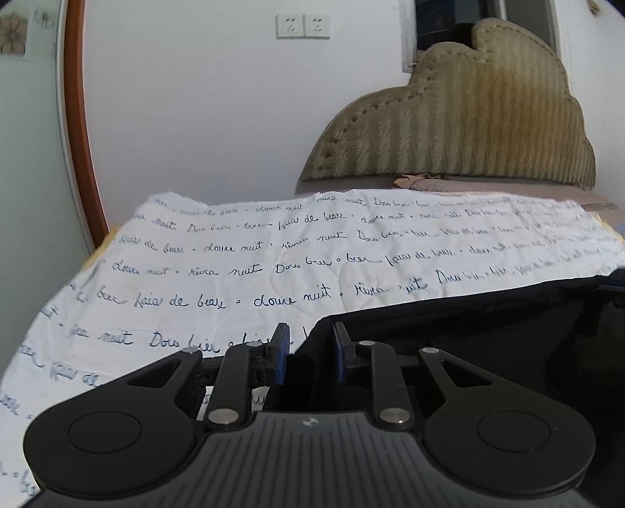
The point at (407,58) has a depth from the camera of 0.82 m.
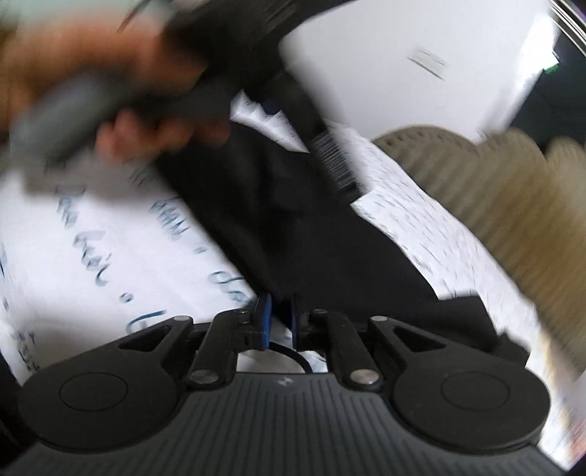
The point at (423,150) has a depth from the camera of 1.04 m.
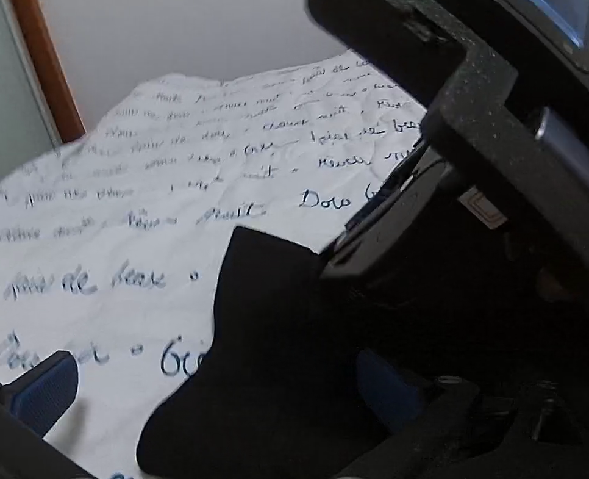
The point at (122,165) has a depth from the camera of 0.43 m.
